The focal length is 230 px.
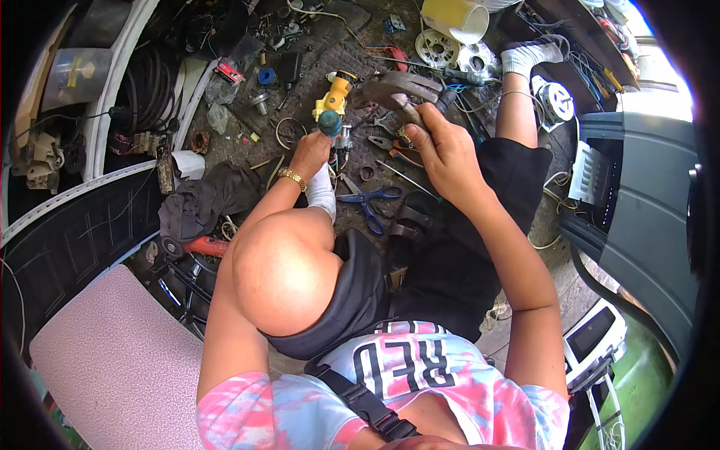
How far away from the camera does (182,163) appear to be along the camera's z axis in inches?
20.83

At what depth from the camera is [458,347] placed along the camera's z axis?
0.23 m

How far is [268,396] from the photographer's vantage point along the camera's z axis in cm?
15.9

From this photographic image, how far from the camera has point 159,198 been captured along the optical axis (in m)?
0.64

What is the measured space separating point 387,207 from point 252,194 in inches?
16.08

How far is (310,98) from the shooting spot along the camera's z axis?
557 mm

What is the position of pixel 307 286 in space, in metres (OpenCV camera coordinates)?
(-0.039, 0.054, 0.200)

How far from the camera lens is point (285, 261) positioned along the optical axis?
19.7cm

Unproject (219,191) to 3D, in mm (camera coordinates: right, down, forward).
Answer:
(-403, -104, 624)

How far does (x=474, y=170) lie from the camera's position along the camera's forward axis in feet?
0.75

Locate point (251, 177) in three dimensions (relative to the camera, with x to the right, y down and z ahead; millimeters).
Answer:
(-302, -147, 648)

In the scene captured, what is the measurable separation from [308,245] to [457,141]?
0.19 meters

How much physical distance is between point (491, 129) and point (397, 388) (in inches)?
25.11

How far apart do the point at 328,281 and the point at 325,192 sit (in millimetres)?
352

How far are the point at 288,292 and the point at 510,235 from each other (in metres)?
0.26

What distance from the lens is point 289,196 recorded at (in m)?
0.41

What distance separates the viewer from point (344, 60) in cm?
50.3

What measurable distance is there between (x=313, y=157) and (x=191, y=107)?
1.714ft
